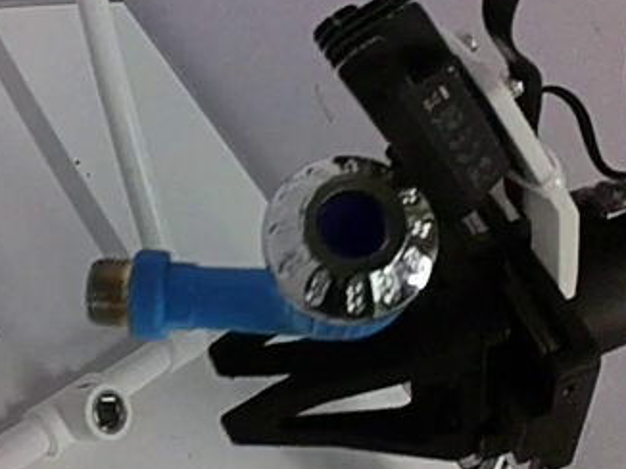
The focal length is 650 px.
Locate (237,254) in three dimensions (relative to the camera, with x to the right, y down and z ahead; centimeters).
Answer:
(-7.4, 2.0, 63.9)

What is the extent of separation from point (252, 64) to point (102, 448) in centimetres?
45.9

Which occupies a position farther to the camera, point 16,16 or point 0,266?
point 16,16

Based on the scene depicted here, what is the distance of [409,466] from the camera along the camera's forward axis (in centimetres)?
64.5

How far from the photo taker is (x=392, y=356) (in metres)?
0.175

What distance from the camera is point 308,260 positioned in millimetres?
136

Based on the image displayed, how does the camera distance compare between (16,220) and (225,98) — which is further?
(225,98)

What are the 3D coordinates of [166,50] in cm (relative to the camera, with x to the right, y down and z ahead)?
(-17.5, -22.0, 75.0)

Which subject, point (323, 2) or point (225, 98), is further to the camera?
point (225, 98)

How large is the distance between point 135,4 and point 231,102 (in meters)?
0.189

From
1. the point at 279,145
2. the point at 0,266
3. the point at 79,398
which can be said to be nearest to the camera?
the point at 79,398

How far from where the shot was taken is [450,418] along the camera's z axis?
192mm

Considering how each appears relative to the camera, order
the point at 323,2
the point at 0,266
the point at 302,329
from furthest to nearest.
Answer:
the point at 323,2, the point at 0,266, the point at 302,329

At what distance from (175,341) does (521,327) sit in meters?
0.354

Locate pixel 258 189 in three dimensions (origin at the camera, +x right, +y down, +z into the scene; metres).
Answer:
(-0.061, -0.050, 0.725)

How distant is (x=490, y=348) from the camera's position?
174 millimetres

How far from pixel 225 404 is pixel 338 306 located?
0.415 m

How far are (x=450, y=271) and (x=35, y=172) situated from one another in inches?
16.99

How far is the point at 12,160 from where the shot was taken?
0.498m

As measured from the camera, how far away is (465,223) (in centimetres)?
18.9

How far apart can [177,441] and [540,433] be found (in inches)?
14.04

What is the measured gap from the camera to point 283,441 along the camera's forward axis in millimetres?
197

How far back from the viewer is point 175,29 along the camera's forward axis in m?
0.746
